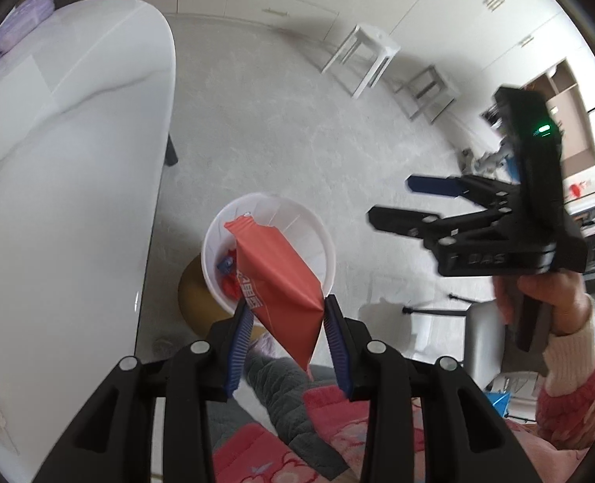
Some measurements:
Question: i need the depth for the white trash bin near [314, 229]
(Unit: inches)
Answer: About 20.0 in

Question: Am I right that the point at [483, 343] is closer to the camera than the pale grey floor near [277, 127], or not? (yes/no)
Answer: Yes

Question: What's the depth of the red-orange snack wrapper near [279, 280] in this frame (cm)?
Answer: About 9.9 cm

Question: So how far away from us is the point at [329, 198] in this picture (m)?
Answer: About 1.121 m

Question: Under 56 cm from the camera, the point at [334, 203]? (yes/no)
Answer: No

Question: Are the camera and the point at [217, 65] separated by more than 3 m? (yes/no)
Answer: No

